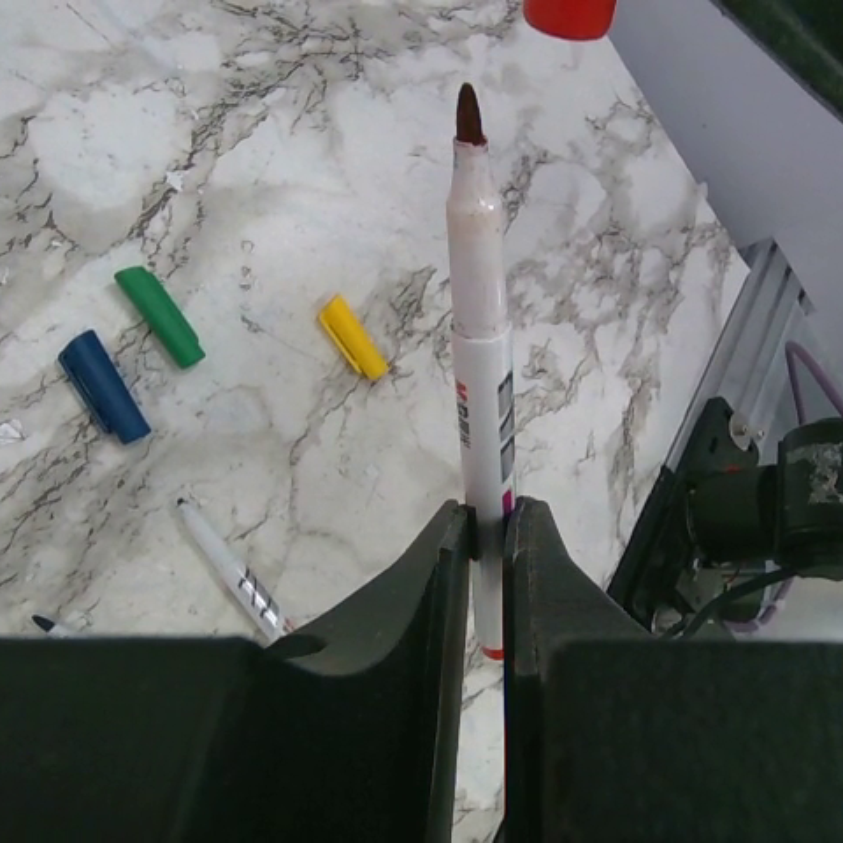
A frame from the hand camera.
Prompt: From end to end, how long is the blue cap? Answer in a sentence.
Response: In the real world, the longest dimension of the blue cap is about 0.041 meters.

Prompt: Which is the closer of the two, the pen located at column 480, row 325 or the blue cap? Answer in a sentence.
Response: Between the pen located at column 480, row 325 and the blue cap, the one closer to the camera is the pen.

